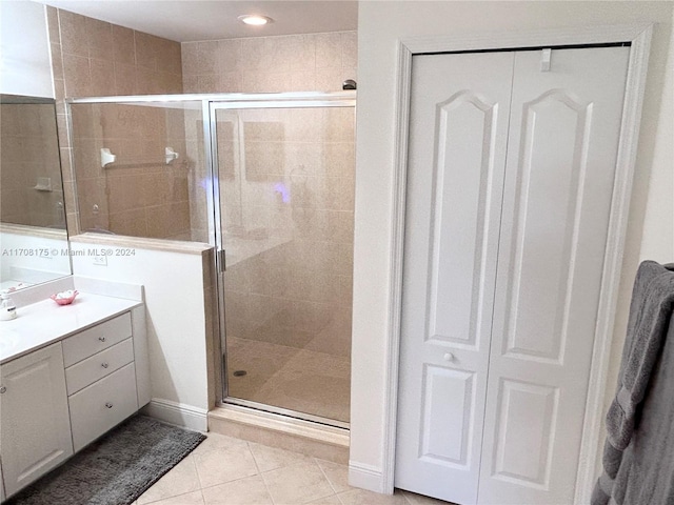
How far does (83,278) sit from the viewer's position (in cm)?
286

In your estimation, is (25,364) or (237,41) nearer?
(25,364)

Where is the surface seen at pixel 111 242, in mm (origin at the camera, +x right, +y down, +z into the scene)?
(-1275, -56, 2764)

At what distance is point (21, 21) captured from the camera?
246 cm

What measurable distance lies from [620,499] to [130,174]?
2995mm

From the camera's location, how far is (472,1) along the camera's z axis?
1.74 metres

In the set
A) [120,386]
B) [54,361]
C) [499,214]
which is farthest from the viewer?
[120,386]

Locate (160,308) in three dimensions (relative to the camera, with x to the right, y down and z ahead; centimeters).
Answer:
(-98, 31, 273)

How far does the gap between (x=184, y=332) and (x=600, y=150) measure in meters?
2.18

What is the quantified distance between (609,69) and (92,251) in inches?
105

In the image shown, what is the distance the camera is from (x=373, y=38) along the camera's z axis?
1.88 metres

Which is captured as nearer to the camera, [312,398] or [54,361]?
[54,361]

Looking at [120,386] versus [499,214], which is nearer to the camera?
[499,214]

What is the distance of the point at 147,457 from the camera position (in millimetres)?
2500

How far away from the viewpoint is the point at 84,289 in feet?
9.42

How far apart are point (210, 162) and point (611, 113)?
1.93 m

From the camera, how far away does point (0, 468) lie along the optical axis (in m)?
2.00

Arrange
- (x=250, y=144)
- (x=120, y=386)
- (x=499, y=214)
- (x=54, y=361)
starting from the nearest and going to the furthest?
(x=499, y=214)
(x=54, y=361)
(x=120, y=386)
(x=250, y=144)

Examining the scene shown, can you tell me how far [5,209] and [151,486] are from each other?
1.59 m

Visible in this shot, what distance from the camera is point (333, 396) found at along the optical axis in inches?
115

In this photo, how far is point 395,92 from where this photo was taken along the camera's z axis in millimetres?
1878

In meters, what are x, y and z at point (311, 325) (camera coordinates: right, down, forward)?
(-0.19, 0.53, 3.51)

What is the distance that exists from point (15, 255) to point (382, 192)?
2048mm
